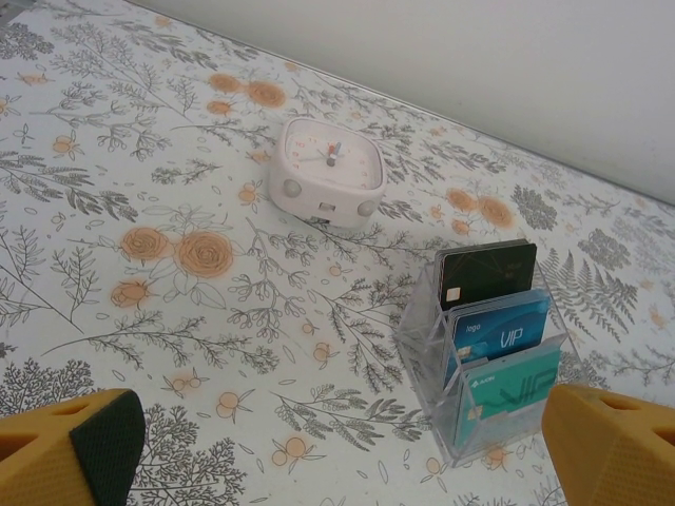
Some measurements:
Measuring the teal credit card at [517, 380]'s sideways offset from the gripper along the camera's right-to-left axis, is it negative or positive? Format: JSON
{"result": "negative"}
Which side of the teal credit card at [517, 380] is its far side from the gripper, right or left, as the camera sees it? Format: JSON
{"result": "right"}
